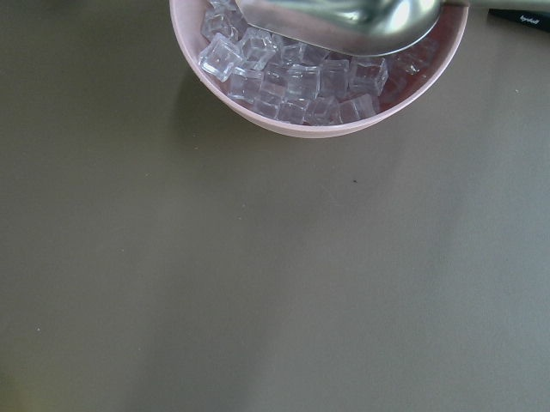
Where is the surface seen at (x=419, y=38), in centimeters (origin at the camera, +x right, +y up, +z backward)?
(9.4, 10.9, -26.1)

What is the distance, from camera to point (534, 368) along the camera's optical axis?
312mm

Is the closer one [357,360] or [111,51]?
[357,360]

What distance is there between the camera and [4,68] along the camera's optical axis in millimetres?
367

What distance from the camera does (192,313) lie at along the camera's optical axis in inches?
12.92

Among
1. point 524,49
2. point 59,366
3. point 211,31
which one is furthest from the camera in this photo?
point 524,49

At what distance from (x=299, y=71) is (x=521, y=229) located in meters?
0.224

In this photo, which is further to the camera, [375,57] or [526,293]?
[526,293]

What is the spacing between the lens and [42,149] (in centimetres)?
35.4

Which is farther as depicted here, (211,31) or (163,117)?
(163,117)

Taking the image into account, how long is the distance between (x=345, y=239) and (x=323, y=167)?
0.064 metres

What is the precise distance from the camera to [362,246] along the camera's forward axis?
1.088ft

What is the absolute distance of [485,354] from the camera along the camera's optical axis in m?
0.315

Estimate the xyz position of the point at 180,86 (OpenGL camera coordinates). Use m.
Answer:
(-0.087, 0.107, -0.359)

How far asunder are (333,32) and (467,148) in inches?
6.33

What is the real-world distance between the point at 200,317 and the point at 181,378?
5.1 cm

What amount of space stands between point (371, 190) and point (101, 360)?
0.868 feet

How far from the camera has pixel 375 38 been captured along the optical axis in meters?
0.258

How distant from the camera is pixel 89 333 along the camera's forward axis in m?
0.329

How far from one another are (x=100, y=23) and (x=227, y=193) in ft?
0.666

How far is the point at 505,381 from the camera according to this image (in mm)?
312

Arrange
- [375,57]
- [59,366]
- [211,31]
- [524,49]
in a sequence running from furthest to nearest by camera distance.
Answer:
[524,49] > [59,366] > [211,31] > [375,57]

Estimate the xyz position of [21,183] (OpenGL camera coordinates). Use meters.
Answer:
(-0.224, 0.019, -0.350)
